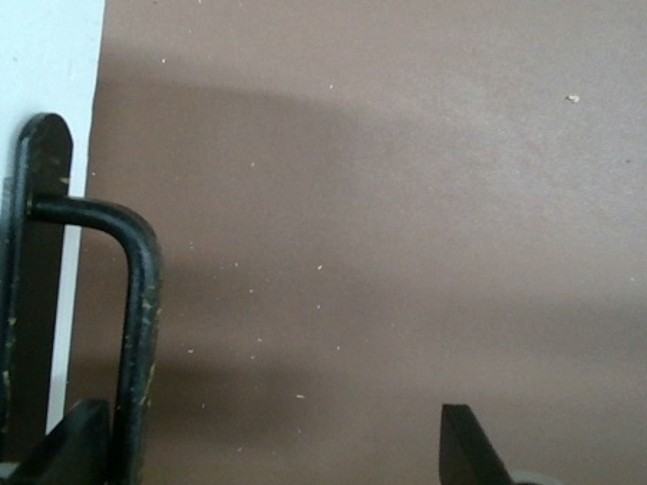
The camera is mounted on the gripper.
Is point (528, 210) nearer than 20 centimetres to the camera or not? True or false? false
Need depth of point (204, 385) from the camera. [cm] 30 centimetres
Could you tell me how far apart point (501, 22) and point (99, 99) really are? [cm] 22 centimetres
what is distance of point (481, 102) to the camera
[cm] 30 centimetres
